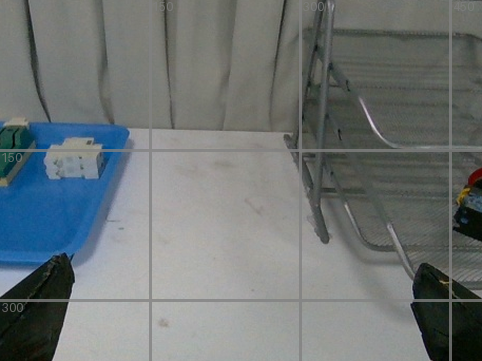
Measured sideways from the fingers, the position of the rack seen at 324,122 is one hundred forty-three millimetres right.
